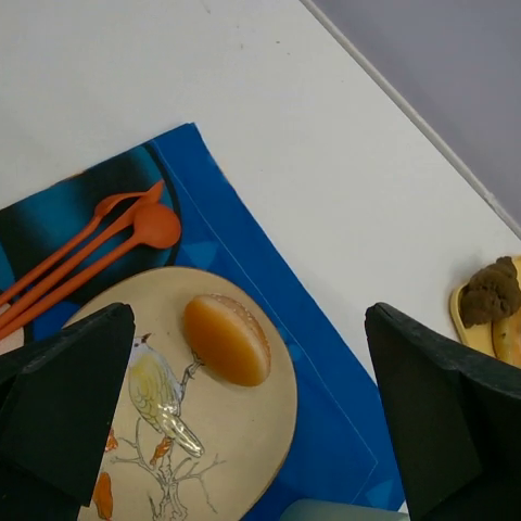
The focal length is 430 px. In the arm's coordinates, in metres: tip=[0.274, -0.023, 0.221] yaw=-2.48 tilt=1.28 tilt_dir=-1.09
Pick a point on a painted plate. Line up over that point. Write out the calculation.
Painted plate: at (195, 449)
Where the gripper would land: (121, 367)
Gap right in the image ≈ 0.061 m
Gap up in the image ≈ -0.059 m
Image right, in the arm's axes = (cos(yaw), sin(yaw)) = (cos(-2.48), sin(-2.48)) = (-0.789, -0.614)
Image up, in the arm's axes = (-sin(yaw), cos(yaw)) = (0.614, -0.789)
Move = gap right * image right + gap up * image up = 0.061 * (-0.789, -0.614) + (-0.059) * (0.614, -0.789) = (-0.084, 0.009) m
Goal = tip + move = (0.274, -0.023) + (-0.084, 0.009) = (0.190, -0.014) m
Length of the move = sqrt((-0.084)^2 + 0.009^2) = 0.084 m
Lined up before moving (within 0.02 m)? 0.084 >= 0.02, so no
